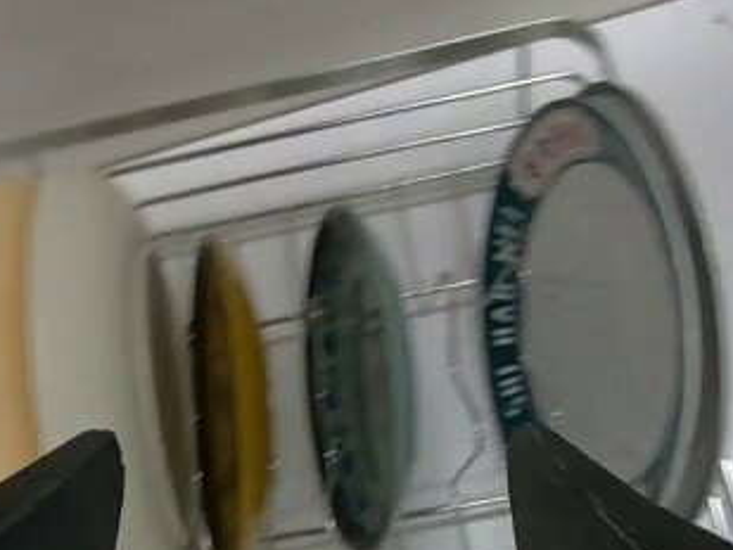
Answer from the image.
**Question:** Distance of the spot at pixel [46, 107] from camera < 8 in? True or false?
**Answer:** false

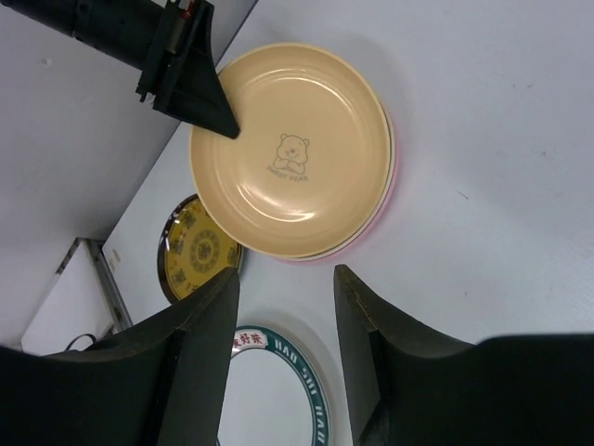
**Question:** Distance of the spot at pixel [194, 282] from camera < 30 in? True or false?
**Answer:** true

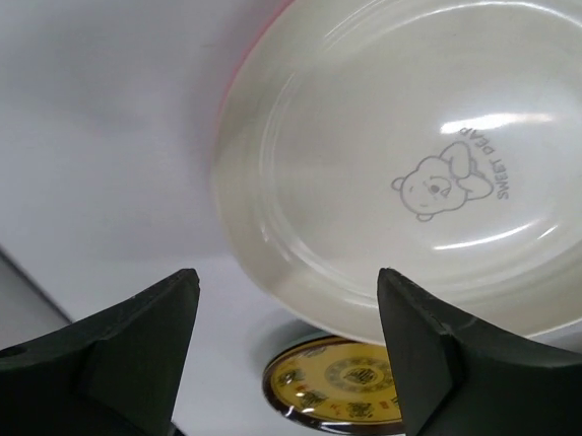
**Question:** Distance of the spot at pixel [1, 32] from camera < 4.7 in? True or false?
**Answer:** false

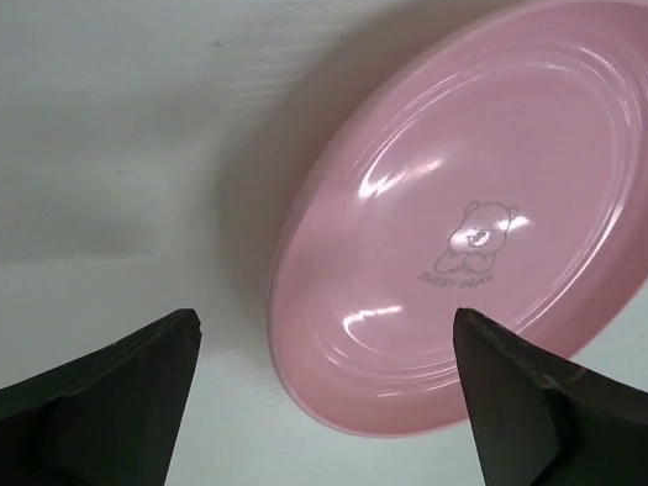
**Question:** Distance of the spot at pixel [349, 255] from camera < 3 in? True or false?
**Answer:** false

